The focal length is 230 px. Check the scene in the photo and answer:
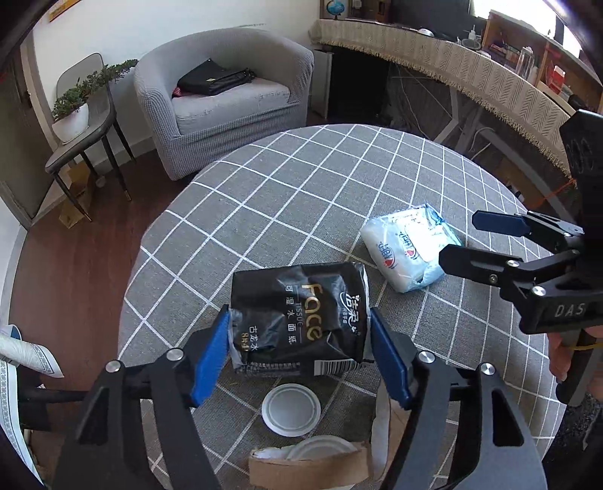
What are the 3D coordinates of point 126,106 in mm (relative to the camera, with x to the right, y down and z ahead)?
(-998, -824, 850)

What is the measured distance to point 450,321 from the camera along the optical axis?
134mm

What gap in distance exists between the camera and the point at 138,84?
1.587 feet

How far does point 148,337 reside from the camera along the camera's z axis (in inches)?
4.82

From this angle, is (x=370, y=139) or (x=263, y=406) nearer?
(x=263, y=406)

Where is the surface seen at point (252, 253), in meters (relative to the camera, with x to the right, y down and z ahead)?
(-0.034, 0.002, 0.162)

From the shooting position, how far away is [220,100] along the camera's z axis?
0.709 metres

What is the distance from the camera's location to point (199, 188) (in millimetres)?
194

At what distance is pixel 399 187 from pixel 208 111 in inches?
30.87

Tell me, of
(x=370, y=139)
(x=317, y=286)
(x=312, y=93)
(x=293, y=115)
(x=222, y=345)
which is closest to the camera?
(x=222, y=345)

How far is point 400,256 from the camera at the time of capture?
13.9cm

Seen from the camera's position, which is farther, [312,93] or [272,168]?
[312,93]

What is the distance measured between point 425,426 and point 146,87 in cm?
88.6

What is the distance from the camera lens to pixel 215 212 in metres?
0.180

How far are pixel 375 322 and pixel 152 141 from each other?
5.241ft

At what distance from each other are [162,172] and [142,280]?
3.843 ft

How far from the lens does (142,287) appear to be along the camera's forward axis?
14.1 centimetres

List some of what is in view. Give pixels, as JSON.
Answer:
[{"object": "long desk", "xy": [470, 71]}, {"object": "floor", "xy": [75, 245]}]
